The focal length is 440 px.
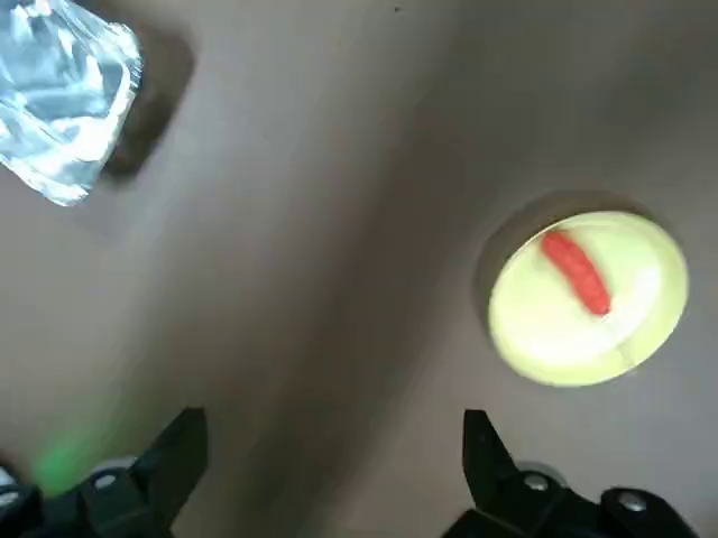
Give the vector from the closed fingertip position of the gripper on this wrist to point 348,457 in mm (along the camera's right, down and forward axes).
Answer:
(-7, 168, 363)

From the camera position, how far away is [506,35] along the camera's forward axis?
0.35 m

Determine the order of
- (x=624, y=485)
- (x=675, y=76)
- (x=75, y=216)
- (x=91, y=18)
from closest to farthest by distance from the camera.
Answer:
(x=91, y=18)
(x=675, y=76)
(x=75, y=216)
(x=624, y=485)

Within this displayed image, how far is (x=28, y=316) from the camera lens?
45.9cm

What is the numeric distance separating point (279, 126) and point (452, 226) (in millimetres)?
182

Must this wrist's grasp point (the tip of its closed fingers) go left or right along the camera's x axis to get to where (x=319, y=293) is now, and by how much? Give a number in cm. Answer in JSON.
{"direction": "left", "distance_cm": 3.4}

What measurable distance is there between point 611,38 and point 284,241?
327 millimetres

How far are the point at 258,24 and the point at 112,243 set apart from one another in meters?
0.25

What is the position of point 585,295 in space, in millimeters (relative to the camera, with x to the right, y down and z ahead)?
(214, 19, 413)

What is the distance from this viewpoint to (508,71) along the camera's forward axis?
14.17 inches

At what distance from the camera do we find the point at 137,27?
355mm

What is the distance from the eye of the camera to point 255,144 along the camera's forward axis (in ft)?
1.27

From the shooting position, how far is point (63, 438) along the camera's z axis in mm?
520

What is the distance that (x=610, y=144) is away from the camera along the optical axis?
379mm

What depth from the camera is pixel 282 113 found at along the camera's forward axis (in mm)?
378

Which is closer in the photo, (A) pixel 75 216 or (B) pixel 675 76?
(B) pixel 675 76

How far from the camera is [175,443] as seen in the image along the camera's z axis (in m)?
0.12

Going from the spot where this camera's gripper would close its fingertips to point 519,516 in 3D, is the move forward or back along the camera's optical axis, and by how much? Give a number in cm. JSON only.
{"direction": "back", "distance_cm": 7.3}

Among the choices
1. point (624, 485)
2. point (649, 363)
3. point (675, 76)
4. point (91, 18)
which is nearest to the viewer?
point (91, 18)

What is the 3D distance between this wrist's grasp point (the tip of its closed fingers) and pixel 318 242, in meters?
0.28

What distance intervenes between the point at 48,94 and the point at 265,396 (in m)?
0.35

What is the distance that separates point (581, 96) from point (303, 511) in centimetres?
55.7

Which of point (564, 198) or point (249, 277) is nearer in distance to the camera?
point (564, 198)

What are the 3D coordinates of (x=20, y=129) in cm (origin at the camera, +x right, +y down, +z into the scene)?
(-28.8, -12.4, 36.5)

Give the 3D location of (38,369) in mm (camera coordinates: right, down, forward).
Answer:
(-361, 106, 483)

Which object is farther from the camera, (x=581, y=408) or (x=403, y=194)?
(x=581, y=408)

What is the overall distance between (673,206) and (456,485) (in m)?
0.39
